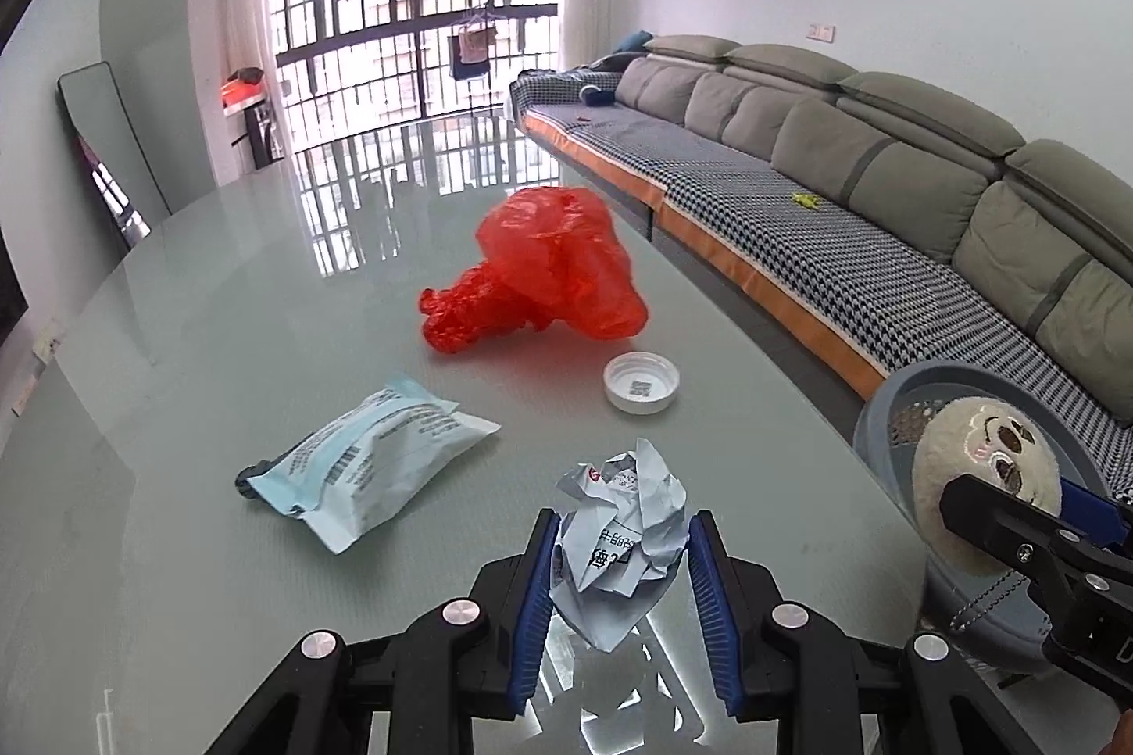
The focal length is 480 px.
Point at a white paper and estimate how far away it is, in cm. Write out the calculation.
Position in the image: (623, 541)
Edge pixels: (558, 540), (684, 549)
Apparent size = sqrt((684 - 558)**2 + (549 - 540)**2) = 126 px
Actual size ~ 2.9 cm
Distance = focal length * actual size / apparent size = 480 * 2.9 / 126 = 11.0 cm
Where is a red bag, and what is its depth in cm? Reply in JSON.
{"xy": [557, 262], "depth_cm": 22.8}
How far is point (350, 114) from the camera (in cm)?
275.8
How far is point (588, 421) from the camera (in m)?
0.26
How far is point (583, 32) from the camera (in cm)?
292.0
